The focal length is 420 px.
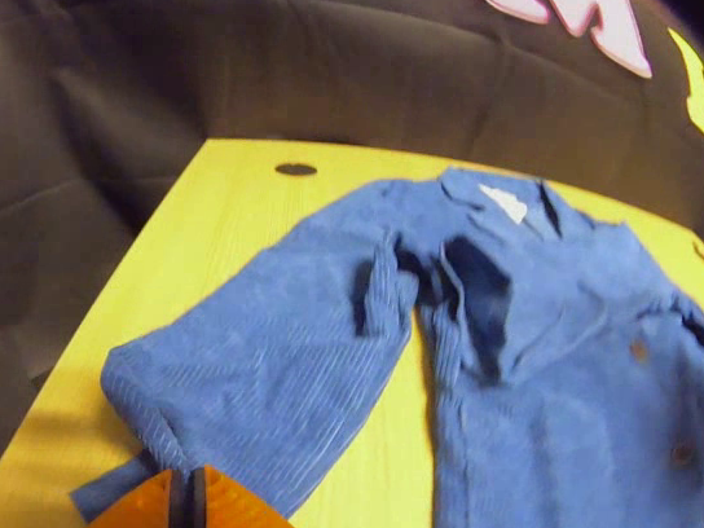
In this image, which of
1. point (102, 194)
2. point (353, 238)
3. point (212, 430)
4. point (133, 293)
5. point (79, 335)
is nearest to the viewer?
point (212, 430)

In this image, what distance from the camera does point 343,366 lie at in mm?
223

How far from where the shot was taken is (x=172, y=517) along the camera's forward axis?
8.8cm

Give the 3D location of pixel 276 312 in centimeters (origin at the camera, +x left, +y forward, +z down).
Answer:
(4.7, 25.4, 3.4)

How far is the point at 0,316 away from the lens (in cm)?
50.1

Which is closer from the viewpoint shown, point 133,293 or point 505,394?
point 505,394

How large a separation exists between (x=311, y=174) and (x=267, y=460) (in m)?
0.443

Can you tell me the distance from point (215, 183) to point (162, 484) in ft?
1.449

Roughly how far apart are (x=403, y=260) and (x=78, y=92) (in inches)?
21.08

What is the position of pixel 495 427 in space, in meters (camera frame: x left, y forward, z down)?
(-0.092, 0.217, 0.098)

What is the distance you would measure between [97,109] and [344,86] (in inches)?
14.71

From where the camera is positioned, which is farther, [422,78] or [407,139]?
[407,139]

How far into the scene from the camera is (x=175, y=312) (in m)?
0.270

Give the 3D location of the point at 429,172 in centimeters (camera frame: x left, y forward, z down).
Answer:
(-12.8, 62.5, -15.7)

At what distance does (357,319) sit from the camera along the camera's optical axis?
0.266 meters

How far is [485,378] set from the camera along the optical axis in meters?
0.245

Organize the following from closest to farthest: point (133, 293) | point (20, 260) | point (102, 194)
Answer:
1. point (133, 293)
2. point (20, 260)
3. point (102, 194)

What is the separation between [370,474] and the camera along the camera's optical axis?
0.631 ft

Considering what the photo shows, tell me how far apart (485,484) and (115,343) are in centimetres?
24.8

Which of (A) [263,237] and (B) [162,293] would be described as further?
(A) [263,237]

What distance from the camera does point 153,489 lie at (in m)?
0.100

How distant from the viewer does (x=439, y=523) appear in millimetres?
172

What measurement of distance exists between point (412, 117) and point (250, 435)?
59.5 cm
